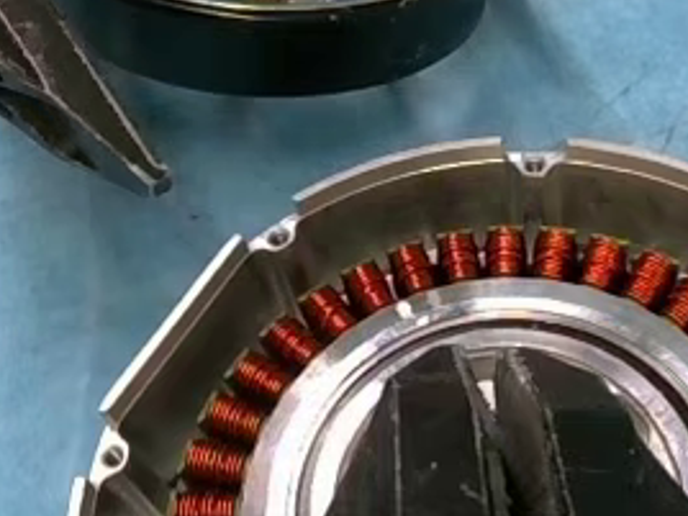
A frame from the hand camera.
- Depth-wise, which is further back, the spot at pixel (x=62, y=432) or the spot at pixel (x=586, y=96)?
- the spot at pixel (x=586, y=96)
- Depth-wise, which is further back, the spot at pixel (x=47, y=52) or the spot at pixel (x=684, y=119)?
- the spot at pixel (x=684, y=119)
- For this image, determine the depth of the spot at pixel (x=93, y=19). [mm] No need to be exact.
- 167 mm
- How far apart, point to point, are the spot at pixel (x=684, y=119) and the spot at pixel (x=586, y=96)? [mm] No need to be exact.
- 17 mm
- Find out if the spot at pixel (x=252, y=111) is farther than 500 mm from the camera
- no
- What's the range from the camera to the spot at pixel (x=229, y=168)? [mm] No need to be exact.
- 180 mm
